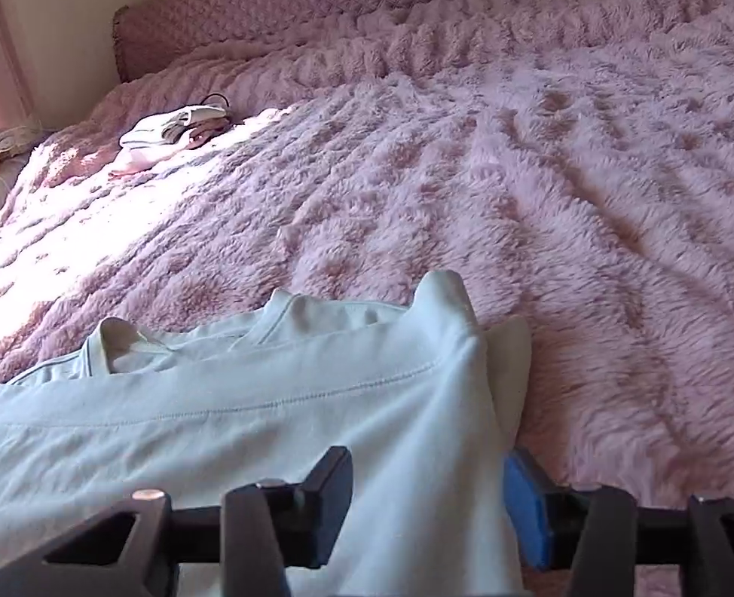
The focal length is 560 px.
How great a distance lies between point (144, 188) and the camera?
3.301 ft

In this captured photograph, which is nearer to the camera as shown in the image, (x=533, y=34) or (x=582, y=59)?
(x=582, y=59)

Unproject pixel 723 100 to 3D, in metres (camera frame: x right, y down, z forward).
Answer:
(0.436, -0.255, 0.573)

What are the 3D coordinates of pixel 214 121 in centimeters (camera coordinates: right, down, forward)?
(-39.4, -44.7, 135.5)

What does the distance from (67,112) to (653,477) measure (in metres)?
2.09

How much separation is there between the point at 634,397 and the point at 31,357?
51.8cm

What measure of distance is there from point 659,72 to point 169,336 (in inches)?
32.97

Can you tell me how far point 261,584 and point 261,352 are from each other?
28.8cm

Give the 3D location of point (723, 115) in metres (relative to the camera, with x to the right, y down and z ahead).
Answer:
(0.406, -0.219, 0.536)

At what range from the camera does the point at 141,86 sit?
1.66 metres

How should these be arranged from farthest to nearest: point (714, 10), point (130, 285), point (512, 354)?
point (714, 10)
point (130, 285)
point (512, 354)

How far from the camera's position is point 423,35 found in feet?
4.38

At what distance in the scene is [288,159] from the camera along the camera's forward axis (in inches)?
32.47

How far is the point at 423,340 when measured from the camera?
1.001ft

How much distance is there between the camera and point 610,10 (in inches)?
45.26

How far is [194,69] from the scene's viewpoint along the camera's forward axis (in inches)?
66.40

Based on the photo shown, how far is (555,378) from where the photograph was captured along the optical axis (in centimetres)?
26.4

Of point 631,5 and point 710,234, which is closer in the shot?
point 710,234

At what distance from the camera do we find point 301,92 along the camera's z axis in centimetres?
139.2

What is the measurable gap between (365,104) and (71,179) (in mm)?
840

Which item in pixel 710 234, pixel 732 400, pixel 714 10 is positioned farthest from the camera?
pixel 714 10

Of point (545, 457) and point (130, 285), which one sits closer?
point (545, 457)

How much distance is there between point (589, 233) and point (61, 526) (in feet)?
1.23
